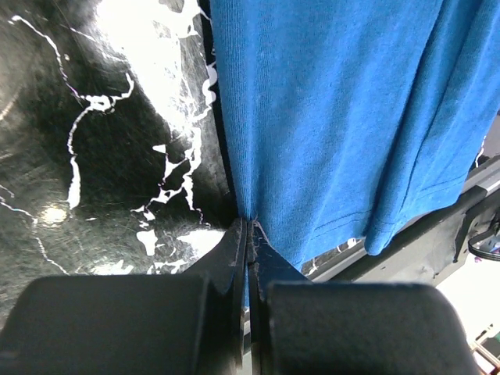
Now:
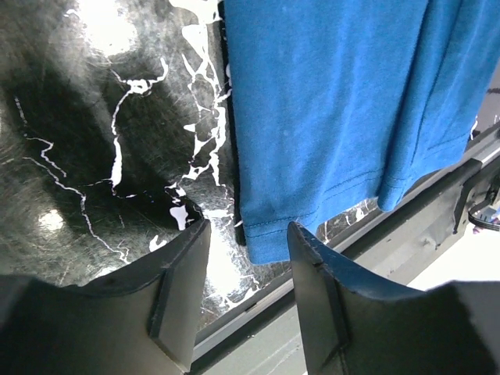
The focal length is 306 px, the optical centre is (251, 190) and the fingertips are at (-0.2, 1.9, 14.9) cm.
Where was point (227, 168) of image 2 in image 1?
[203, 192]
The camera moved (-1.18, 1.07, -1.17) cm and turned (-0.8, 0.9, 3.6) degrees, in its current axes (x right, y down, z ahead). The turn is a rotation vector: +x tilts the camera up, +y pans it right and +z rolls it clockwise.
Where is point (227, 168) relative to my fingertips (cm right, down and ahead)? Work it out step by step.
Same point in image 1: (203, 192)
Lens distortion: small
Corrected for the turn = (203, 192) rotated by (0.8, -0.9, -3.6) degrees = (198, 191)
Shift in x = 198 - 227 = -29 px
Pixels from centre = 198 - 251 = -53 px
Depth = (focal length * move right - pixels from centre * move ahead) / shift = (306 * (-1.18) - (-53) * (-1.17)) / (-29) = (-361.08 - 62.01) / (-29) = -423.09 / (-29) = 14.6 cm
Right of the camera = (x - centre x) * depth / focal length = (227 - 251) * 14.6 / 306 = -1.1 cm
Down from the camera = (y - centre y) * depth / focal length = (168 - 190) * 14.6 / 306 = -1.0 cm
Offset = (right, down, depth) - fingertips = (-1.1, -1.0, 14.6) - (-0.2, 1.9, 14.9) = (-0.9, -2.9, -0.3) cm
Would the fingertips close on that exact spot? no
